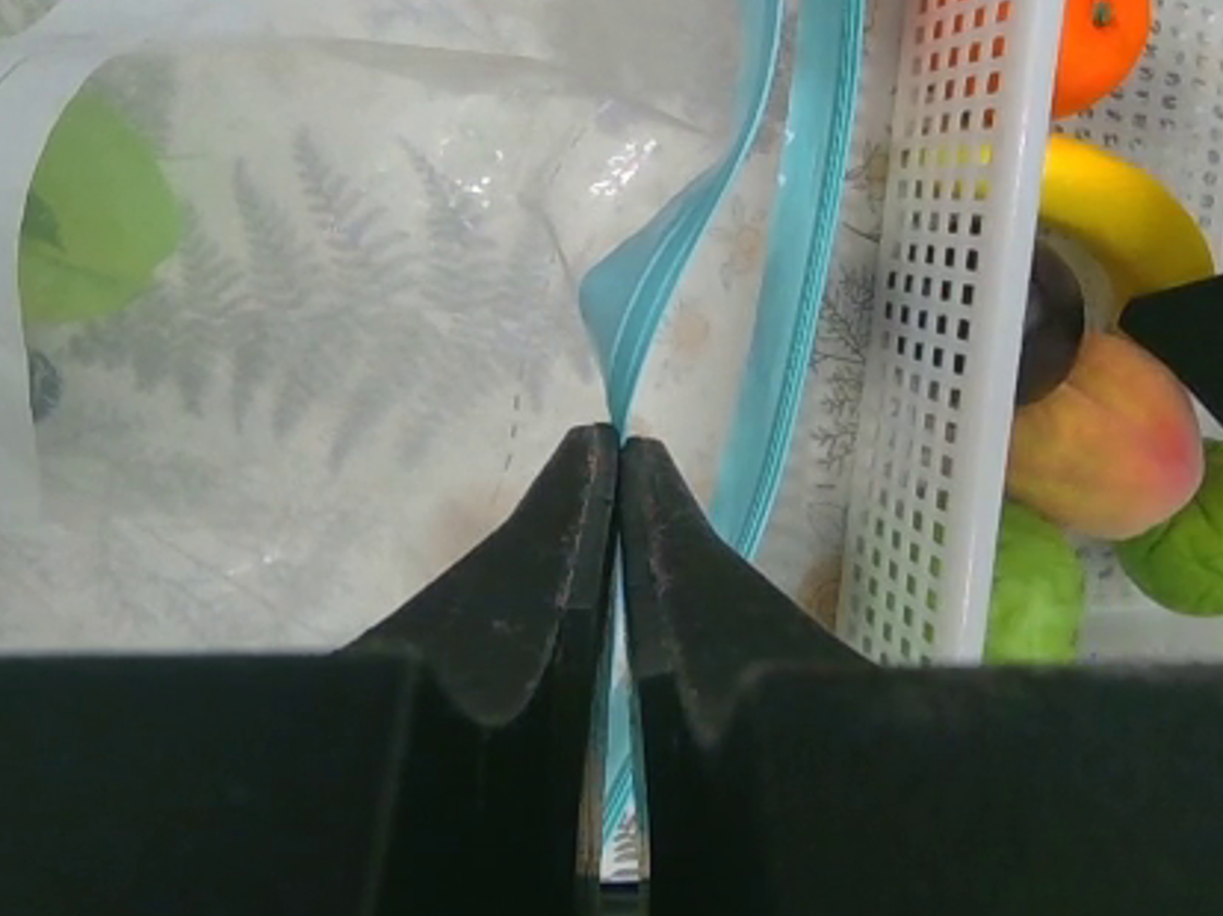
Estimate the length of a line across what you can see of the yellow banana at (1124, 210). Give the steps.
True span ≈ 3.5 cm
Edges: (1085, 246), (1157, 181)
Span in the image = √((1157 − 1085)² + (246 − 181)²) = 97 px
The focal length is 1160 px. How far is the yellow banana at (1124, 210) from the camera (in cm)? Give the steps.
Distance = focal length × true span / span in the image = 1160 × 3.5 / 97 = 41.9 cm
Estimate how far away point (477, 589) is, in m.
0.092
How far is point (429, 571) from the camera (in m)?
0.361
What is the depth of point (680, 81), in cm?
37.3
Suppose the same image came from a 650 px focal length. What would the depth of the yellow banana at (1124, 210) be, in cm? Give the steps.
Distance = focal length × true span / span in the image = 650 × 3.5 / 97 = 23.5 cm
